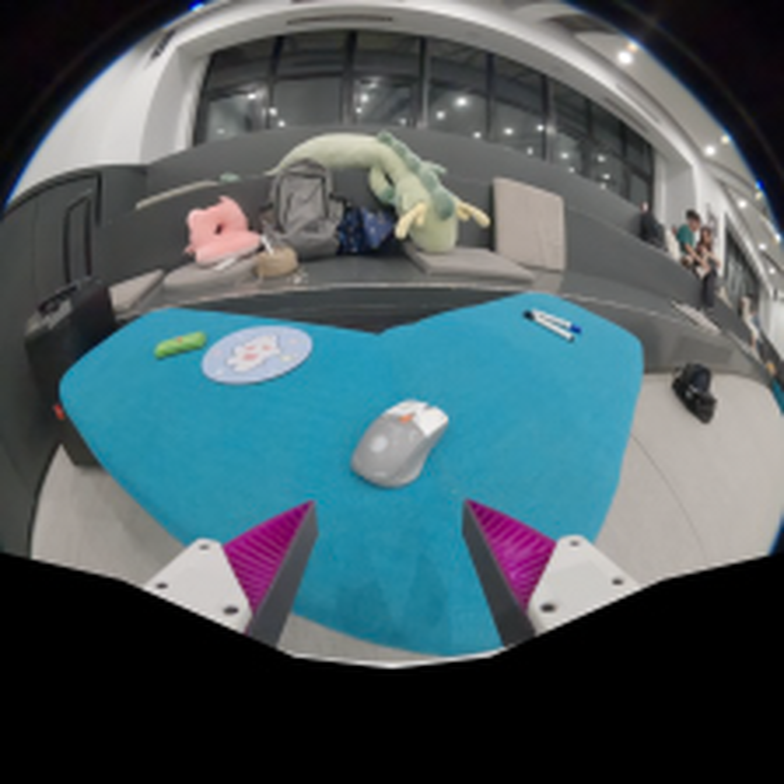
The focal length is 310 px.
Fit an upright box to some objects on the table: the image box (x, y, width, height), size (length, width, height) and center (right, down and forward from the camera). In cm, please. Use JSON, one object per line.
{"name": "gray computer mouse", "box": [350, 399, 98, 87], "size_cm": [11.1, 5.7, 4.0], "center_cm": [1.2, 5.2, 31.3]}

